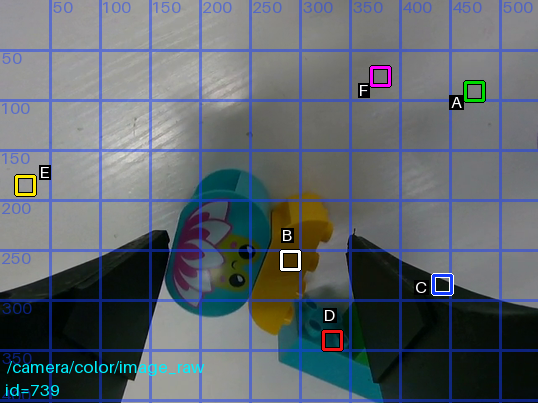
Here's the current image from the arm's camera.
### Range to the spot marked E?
0.161 m

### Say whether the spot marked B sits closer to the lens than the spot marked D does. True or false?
true

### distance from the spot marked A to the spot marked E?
0.216 m

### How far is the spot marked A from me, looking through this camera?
0.144 m

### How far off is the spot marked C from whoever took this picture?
0.088 m

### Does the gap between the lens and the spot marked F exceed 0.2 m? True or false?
false

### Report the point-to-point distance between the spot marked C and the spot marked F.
0.094 m

